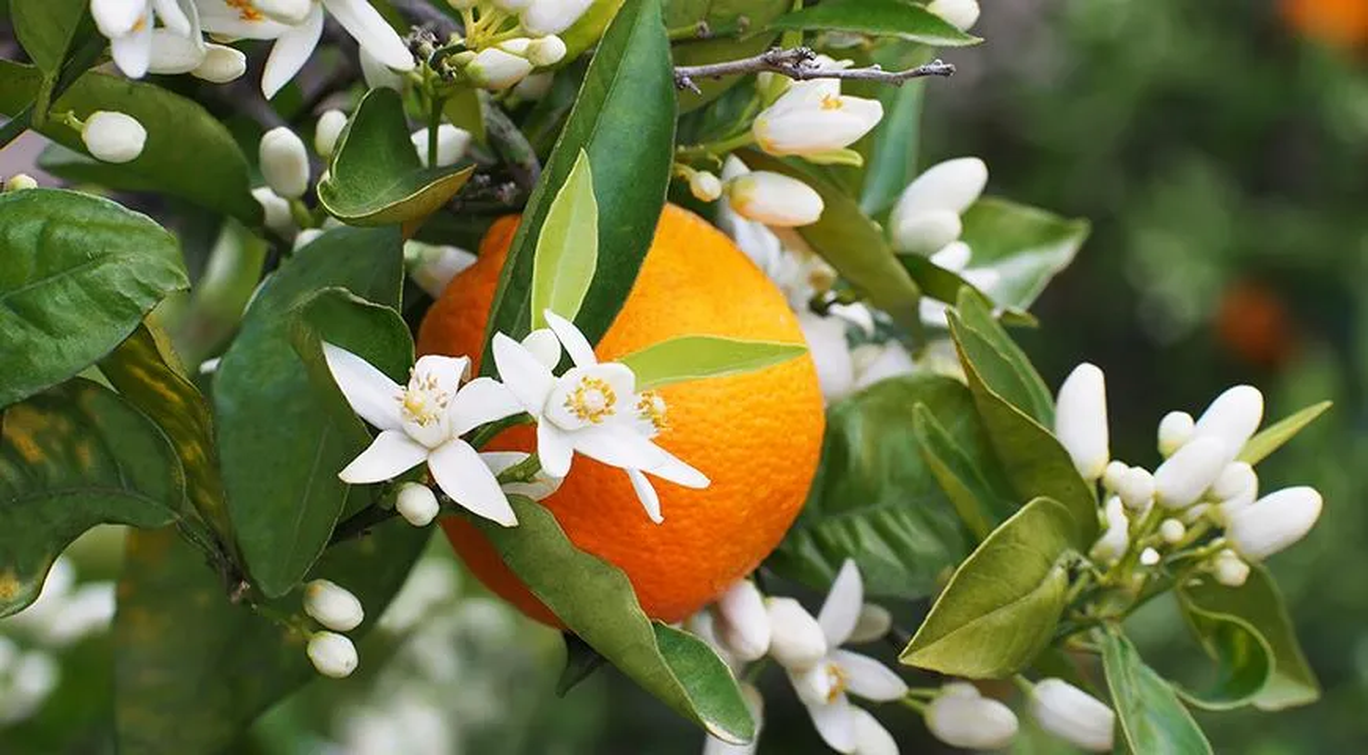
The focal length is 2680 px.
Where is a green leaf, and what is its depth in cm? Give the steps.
Pixel: (293, 405)
Edges: (255, 581), (340, 228)
Size in pixels = √((340 − 255)² + (581 − 228)²) = 363 px
Real size ≈ 6.2 cm
Distance from the camera = focal length × real size / size in pixels = 2680 × 6.2 / 363 = 45.8 cm
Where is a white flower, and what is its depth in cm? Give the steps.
Pixel: (588, 409)
Edges: (497, 334), (705, 486)
Size in pixels = √((705 − 497)² + (486 − 334)²) = 258 px
Real size ≈ 4.1 cm
Distance from the camera = focal length × real size / size in pixels = 2680 × 4.1 / 258 = 42.6 cm
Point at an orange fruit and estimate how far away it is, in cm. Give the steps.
Pixel: (698, 425)
Edges: (664, 211), (695, 607)
Size in pixels = √((695 − 664)² + (607 − 211)²) = 397 px
Real size ≈ 7.1 cm
Distance from the camera = focal length × real size / size in pixels = 2680 × 7.1 / 397 = 47.9 cm
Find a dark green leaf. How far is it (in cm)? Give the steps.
Pixel: (620, 622)
Edges: (472, 518), (752, 735)
Size in pixels = √((752 − 472)² + (735 − 518)²) = 354 px
Real size ≈ 5.7 cm
Distance from the camera = focal length × real size / size in pixels = 2680 × 5.7 / 354 = 43.2 cm
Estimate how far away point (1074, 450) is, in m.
0.519
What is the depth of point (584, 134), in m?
0.452
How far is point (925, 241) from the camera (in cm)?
54.4
